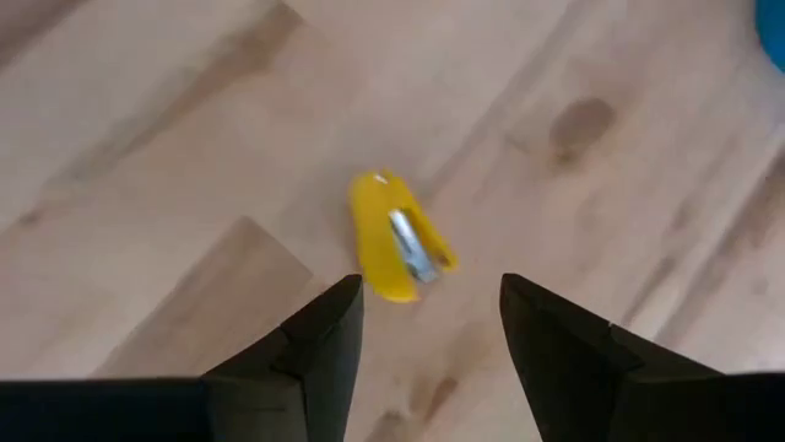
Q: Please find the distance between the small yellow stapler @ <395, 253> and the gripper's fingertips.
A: Around 2 cm
